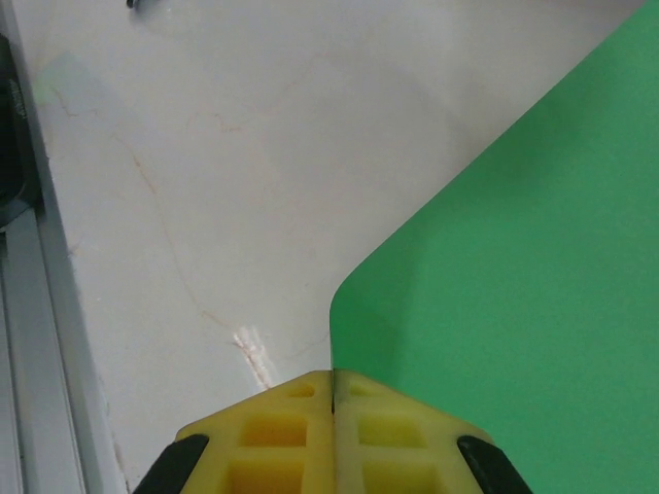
Prompt: The point at (525, 296) — depth? (in cm) Just the number.
Response: 12.0

Prompt: how much further is the point at (143, 238) than the paper at (535, 257) from the cam
(in cm) Just the number.
Response: 7.6

Prompt: Which one is less deep in the scene, the point at (194, 399) or the point at (322, 372)?
Response: point at (322, 372)

Prompt: i need the depth for the point at (609, 372)
(in cm) Just the number.
Response: 10.7

